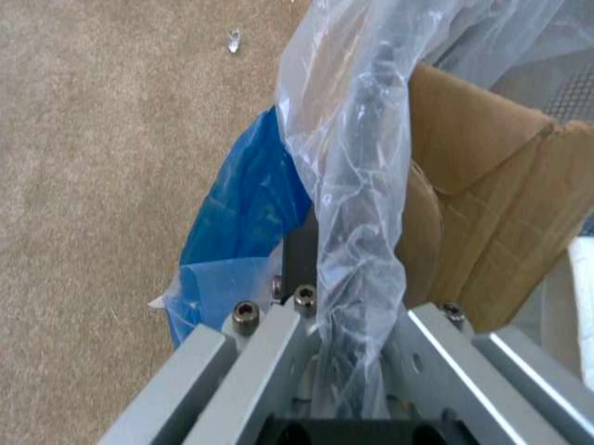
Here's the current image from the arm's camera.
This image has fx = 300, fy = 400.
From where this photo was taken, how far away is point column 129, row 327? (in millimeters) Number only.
365
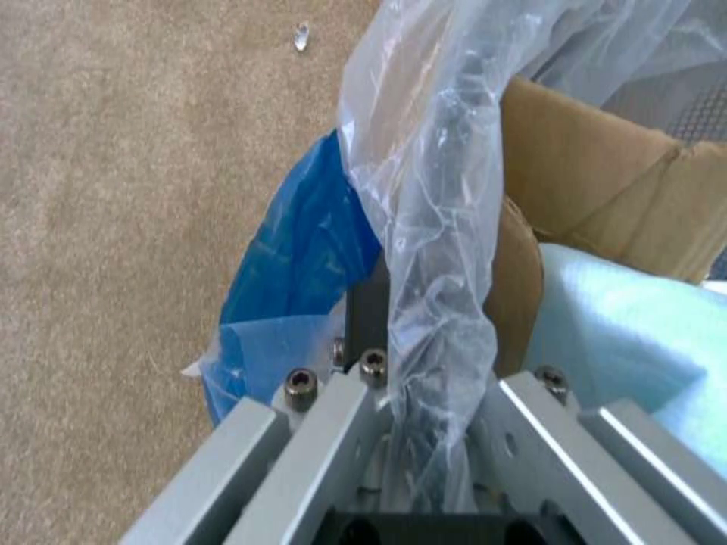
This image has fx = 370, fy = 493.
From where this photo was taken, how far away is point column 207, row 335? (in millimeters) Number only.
386
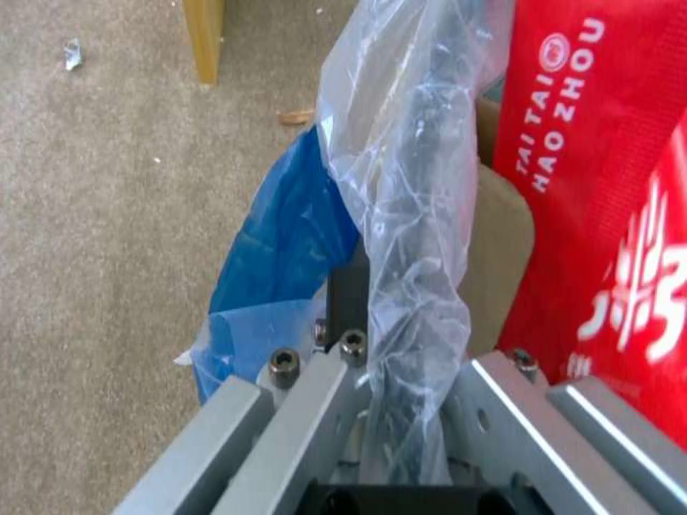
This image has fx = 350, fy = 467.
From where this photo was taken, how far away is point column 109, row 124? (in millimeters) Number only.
459
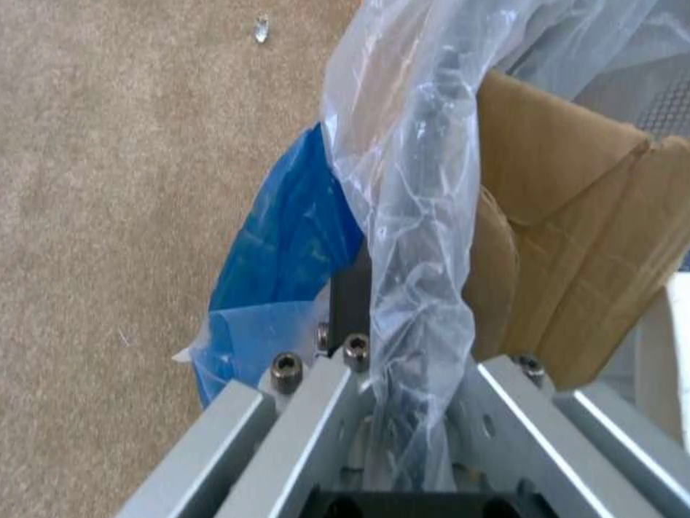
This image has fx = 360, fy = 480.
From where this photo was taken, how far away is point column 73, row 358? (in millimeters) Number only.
366
